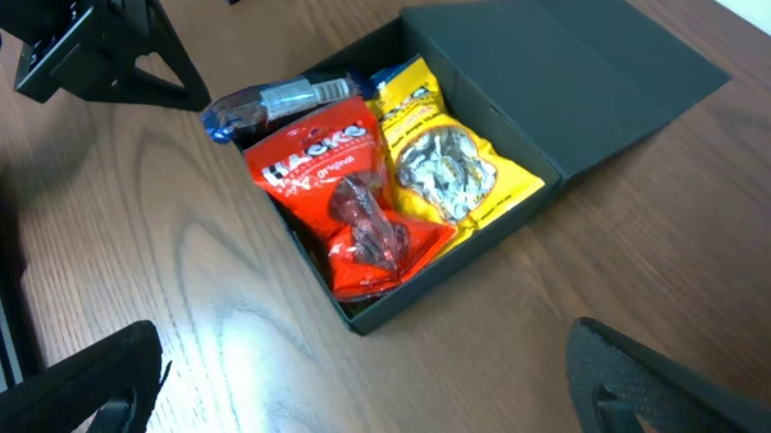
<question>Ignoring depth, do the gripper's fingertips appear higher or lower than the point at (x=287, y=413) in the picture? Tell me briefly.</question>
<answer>The gripper's fingertips are higher in the picture.</answer>
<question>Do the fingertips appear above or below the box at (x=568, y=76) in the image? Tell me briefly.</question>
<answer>In the image, the fingertips are below the box at (x=568, y=76).</answer>
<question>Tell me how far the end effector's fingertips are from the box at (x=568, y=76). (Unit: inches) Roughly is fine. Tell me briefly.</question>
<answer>Measured at the fingertips, my distance to the box at (x=568, y=76) is 14 inches.</answer>
